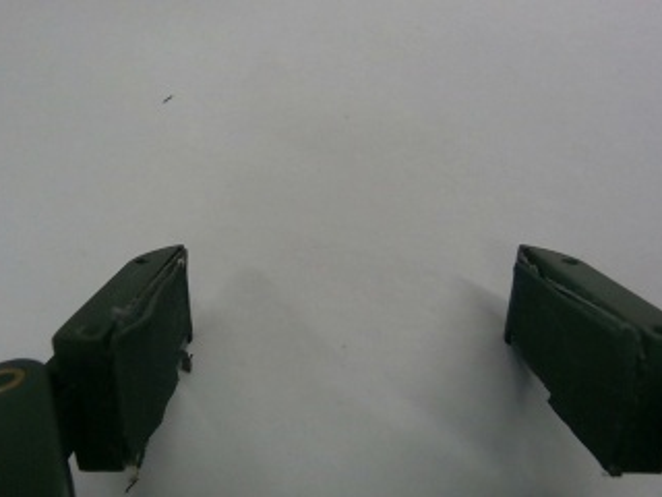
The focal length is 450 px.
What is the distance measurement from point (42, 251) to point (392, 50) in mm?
124

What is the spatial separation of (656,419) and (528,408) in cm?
3.7

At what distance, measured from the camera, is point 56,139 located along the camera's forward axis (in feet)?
0.428

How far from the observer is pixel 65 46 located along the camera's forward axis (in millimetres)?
152

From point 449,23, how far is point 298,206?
9.5cm

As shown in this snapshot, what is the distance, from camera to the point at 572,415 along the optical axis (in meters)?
0.073

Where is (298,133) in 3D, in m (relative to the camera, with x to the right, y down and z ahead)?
(-0.010, -0.034, 0.134)

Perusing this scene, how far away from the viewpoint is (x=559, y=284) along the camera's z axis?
78mm

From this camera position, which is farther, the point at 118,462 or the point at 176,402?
the point at 176,402

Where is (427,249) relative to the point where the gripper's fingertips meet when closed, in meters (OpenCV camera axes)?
(0.021, -0.008, 0.003)

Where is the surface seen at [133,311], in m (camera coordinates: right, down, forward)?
(-0.030, 0.010, 0.067)

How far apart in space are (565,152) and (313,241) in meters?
0.080

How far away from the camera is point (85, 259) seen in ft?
0.364

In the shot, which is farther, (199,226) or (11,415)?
(199,226)

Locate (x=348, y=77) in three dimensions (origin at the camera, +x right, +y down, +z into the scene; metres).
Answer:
(0.006, -0.056, 0.146)

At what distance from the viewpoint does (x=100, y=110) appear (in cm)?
13.7

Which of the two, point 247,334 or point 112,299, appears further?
point 247,334

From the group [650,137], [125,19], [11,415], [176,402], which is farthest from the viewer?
[125,19]

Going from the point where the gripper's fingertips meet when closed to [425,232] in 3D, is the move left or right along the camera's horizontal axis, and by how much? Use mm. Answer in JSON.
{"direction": "right", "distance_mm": 21}

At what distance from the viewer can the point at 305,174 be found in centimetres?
12.6

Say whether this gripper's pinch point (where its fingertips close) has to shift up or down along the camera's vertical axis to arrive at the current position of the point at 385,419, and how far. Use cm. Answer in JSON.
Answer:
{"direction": "down", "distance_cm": 2.7}

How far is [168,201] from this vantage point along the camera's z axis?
0.120m

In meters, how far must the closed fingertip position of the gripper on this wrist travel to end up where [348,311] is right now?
0.009

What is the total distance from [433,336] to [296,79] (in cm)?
9.2

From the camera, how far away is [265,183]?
0.124 meters

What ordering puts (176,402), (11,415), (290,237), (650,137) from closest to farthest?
(11,415) → (176,402) → (290,237) → (650,137)

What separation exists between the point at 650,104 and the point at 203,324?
150 millimetres
